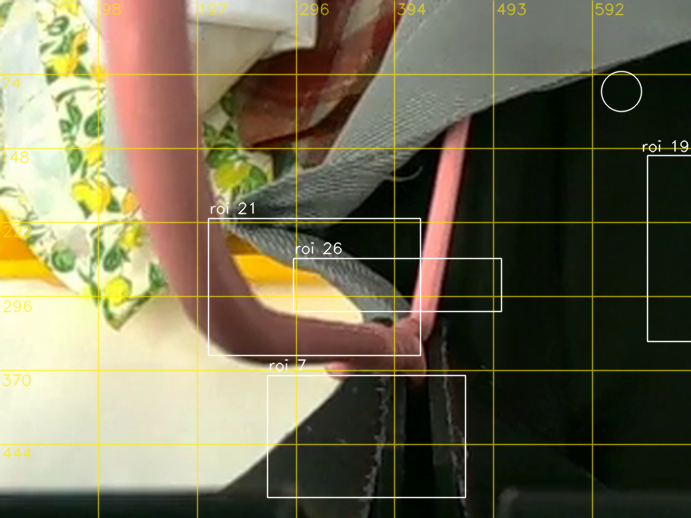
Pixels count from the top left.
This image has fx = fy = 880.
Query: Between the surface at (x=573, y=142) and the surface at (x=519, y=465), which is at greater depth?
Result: The surface at (x=573, y=142)
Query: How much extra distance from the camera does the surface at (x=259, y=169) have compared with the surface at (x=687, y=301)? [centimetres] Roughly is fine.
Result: ~41 cm
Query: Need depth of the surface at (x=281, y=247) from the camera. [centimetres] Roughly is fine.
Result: ~16 cm
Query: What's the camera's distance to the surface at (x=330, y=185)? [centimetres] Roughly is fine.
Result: ~16 cm
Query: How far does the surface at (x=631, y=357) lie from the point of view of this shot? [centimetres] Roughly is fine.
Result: ~17 cm
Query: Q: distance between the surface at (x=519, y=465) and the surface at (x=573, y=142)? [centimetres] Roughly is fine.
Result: ~11 cm
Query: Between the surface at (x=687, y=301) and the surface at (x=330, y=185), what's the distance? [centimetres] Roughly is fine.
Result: ~8 cm
